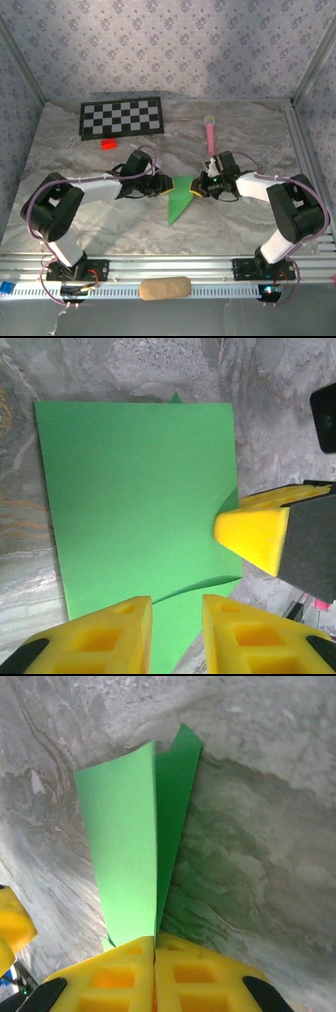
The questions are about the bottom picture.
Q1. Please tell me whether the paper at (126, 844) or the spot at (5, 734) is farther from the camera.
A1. spot at (5, 734)

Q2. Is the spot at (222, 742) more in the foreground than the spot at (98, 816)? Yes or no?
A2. Yes

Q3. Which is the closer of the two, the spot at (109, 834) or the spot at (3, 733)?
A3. spot at (109, 834)

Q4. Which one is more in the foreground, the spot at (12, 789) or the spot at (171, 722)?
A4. spot at (171, 722)

